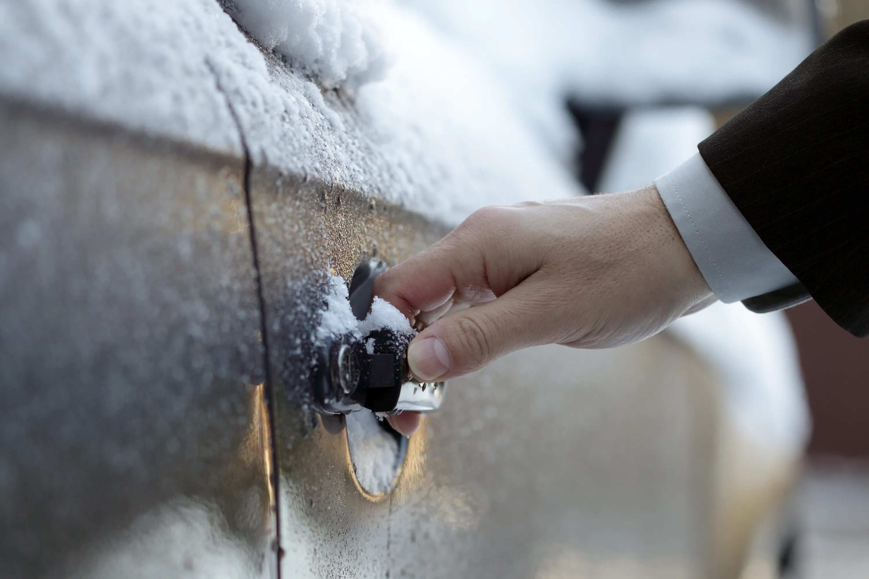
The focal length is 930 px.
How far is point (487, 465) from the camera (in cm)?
44.7
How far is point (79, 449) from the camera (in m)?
0.23
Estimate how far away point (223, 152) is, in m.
0.27
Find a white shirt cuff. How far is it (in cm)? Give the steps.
Position in the image: (719, 234)
Edge pixels: (673, 170), (763, 293)
Apparent size = sqrt((763 - 673)^2 + (293 - 170)^2) = 152 px
True size ≈ 6.6 cm
Depth = focal length * true size / apparent size = 930 * 6.6 / 152 = 40.4 cm
